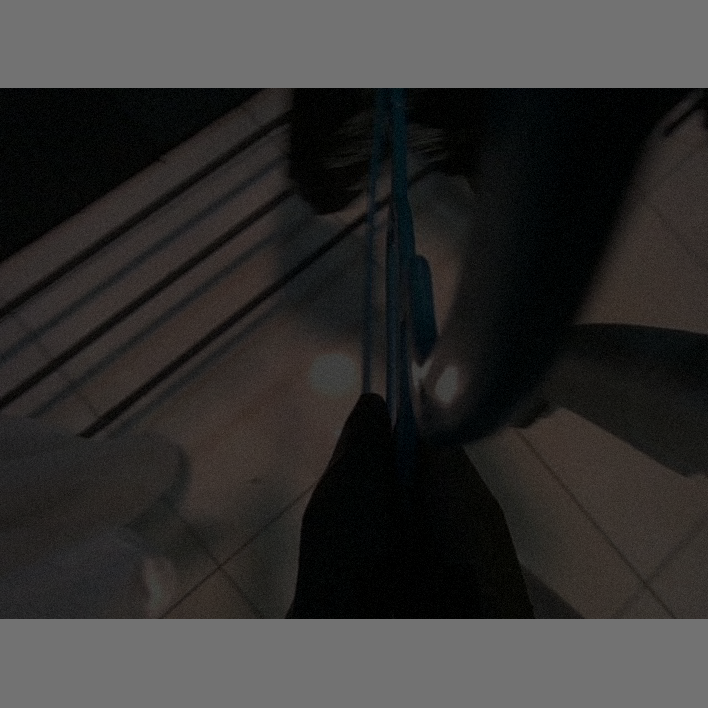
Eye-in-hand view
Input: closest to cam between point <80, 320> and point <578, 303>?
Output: point <578, 303>
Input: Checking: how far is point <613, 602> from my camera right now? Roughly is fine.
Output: 85 centimeters
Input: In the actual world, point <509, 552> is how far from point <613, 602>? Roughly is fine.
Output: 101 centimeters
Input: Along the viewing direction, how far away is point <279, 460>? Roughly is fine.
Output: 79 centimeters
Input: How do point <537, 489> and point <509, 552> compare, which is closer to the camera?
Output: point <509, 552>
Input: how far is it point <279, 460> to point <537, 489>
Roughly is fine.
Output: 49 centimeters
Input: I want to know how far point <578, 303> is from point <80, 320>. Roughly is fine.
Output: 85 centimeters
